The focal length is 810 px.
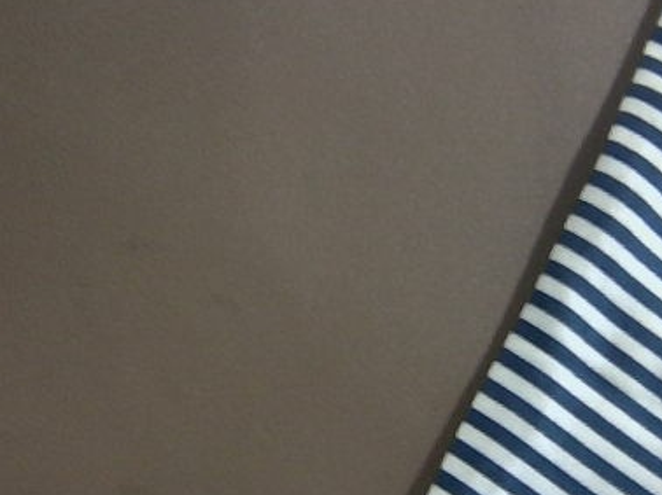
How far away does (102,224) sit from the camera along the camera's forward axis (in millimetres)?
160

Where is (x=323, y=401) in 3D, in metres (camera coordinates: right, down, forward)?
(-0.002, 0.030, 0.159)

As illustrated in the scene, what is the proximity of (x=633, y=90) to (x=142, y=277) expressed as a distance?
0.105 m

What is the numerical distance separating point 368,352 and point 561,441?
0.041m

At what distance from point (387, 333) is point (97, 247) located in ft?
0.196

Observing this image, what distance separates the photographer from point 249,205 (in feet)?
0.528

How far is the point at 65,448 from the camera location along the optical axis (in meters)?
0.157

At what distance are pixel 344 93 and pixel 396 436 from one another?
69mm

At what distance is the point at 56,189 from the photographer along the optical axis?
0.160 metres

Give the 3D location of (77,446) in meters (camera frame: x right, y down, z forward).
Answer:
(-0.049, 0.039, 0.157)

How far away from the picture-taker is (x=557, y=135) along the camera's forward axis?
0.164m

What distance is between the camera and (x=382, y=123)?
16.3 cm

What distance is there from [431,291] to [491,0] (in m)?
0.060

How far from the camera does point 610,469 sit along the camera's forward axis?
6.28 inches

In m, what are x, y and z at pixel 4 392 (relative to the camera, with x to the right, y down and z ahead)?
(-0.064, 0.028, 0.157)

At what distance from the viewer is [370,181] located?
0.162 meters

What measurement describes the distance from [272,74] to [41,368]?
0.074 meters

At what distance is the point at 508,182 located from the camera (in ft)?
0.535
